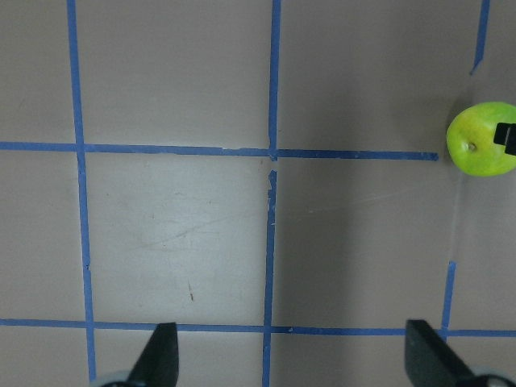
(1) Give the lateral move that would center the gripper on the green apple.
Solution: right: 8.5 inches
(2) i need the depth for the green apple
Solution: 16.1 inches
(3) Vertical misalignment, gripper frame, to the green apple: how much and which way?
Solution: up: 3.7 inches
